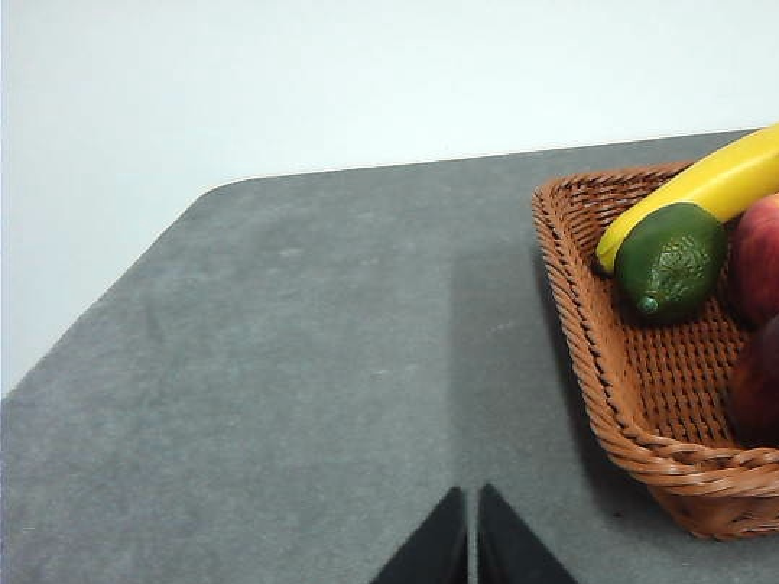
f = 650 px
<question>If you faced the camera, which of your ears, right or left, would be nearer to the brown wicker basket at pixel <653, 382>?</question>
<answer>left</answer>
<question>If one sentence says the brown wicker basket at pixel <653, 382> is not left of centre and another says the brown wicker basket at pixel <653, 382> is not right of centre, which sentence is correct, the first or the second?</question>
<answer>the first</answer>
